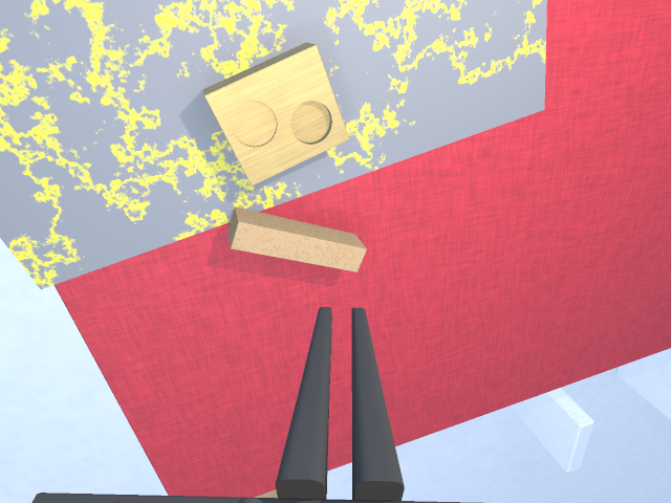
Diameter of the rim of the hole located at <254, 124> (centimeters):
4.3
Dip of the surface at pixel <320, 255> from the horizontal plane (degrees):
0
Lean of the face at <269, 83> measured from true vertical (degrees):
90
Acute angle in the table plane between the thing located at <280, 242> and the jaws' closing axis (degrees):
21
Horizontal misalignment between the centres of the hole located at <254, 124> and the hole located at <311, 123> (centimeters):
5.5
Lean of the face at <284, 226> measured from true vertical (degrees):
1
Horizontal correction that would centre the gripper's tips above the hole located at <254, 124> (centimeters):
1.1
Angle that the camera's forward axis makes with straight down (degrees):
33
